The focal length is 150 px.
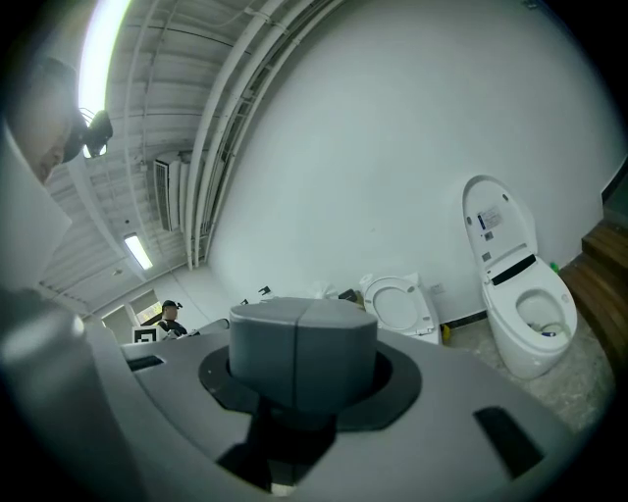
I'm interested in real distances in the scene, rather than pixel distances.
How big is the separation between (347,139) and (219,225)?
88.95 inches

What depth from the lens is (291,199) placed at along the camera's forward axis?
1.268 metres

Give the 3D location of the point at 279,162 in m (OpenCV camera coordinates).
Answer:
(-0.317, -0.778, 1.198)

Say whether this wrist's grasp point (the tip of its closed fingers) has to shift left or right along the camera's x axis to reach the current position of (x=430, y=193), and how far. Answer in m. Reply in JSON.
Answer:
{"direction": "right", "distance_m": 0.697}

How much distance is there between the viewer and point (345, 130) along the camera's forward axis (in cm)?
83.7

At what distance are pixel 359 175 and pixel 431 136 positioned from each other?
1.676 ft

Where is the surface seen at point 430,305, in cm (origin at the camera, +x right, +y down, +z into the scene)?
(69.3, 33.9, 72.4)

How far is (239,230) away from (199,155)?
1.052 meters

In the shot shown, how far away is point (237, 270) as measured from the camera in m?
2.337

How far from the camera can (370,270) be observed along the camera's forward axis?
3.625 feet

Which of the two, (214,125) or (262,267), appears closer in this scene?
(214,125)

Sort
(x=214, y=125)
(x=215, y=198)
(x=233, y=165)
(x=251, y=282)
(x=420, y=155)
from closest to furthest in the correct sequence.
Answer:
1. (x=420, y=155)
2. (x=214, y=125)
3. (x=233, y=165)
4. (x=215, y=198)
5. (x=251, y=282)

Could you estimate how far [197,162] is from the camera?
1108 mm

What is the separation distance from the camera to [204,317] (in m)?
2.603

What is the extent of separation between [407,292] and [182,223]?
278.9 cm

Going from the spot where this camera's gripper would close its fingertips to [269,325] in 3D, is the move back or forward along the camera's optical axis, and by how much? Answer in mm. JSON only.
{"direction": "back", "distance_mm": 50}

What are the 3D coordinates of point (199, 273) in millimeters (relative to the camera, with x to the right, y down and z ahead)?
(-2727, 573, 2985)

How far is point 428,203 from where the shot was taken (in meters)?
0.748

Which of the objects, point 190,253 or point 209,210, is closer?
point 209,210

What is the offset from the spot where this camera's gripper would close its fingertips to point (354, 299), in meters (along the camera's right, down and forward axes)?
(0.325, 0.349, 1.014)

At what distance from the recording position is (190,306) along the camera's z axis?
254.8 centimetres

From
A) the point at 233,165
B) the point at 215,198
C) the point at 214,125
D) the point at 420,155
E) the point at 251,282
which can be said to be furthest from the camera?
the point at 251,282

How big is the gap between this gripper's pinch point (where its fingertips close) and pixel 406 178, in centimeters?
99.5

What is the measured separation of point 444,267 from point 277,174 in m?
1.528

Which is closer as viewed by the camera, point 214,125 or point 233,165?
point 214,125

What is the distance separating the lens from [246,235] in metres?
1.832

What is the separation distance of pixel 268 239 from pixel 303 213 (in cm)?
59.9
